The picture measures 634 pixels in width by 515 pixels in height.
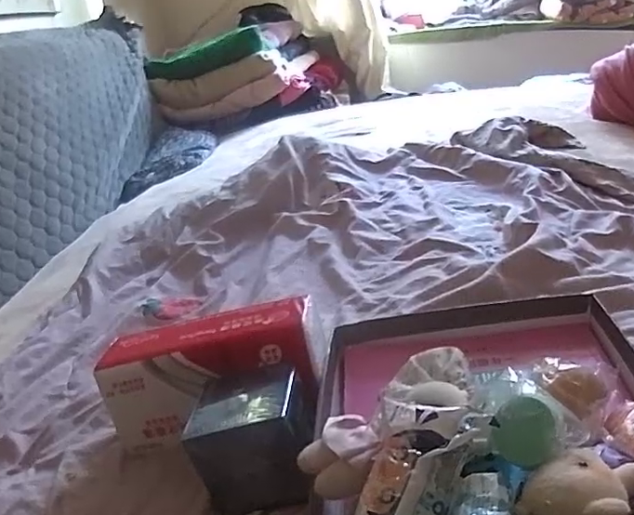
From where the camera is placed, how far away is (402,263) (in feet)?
2.191

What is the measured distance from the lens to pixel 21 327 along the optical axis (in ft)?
2.579

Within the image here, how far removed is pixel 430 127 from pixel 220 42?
41.06 inches

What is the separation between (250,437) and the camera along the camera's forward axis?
34.1 cm

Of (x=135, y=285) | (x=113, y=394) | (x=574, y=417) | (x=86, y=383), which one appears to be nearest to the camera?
(x=574, y=417)

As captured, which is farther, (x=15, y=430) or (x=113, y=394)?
(x=15, y=430)

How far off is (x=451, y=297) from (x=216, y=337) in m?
0.221

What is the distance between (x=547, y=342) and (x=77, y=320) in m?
0.598

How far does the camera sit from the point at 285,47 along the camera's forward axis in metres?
2.443

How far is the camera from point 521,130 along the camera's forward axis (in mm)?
972

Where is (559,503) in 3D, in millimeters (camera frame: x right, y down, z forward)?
(111, 109, 228)

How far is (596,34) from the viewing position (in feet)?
9.117

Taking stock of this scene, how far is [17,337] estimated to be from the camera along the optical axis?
75.8cm

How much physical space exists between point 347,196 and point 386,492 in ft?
2.144

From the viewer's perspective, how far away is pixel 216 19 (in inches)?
110.53

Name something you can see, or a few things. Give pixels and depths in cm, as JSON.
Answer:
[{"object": "white plush toy", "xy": [574, 487], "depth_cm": 22.9}, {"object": "green ball", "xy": [523, 427], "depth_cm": 26.9}, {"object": "dark cube box", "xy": [249, 450], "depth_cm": 34.4}]

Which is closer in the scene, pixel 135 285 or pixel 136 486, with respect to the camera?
pixel 136 486

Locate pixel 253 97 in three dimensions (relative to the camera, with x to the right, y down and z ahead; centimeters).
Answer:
(-23.6, -59.3, 203.9)
